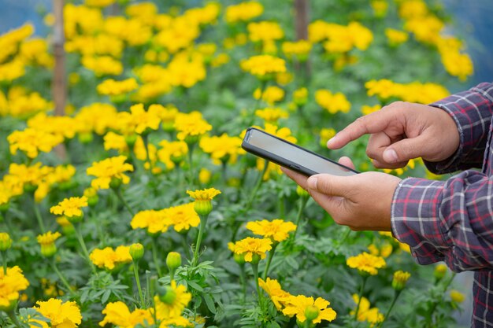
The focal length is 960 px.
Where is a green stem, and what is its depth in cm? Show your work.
Position in the image: (199, 239)
Edge pixels: (193, 266), (204, 215)
Apparent size = √((204 - 193)² + (266 - 215)²) = 52 px
Physical size ≈ 6.6 cm
Depth = focal length · physical size / apparent size = 960 · 6.6 / 52 = 121.8 cm
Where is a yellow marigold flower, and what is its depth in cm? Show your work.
Position in the image: (32, 141)
Edge pixels: (9, 142), (62, 141)
Apparent size = √((62 - 9)² + (142 - 141)²) = 53 px
Physical size ≈ 8.3 cm
Depth = focal length · physical size / apparent size = 960 · 8.3 / 53 = 150.3 cm
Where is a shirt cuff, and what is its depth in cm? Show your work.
Position in the image: (420, 219)
Edge pixels: (410, 178), (429, 263)
Apparent size = √((429 - 410)² + (263 - 178)²) = 87 px
Physical size ≈ 9.9 cm
Depth = focal length · physical size / apparent size = 960 · 9.9 / 87 = 109.2 cm
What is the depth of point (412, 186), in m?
1.094
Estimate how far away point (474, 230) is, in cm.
104.4
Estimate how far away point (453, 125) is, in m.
1.263
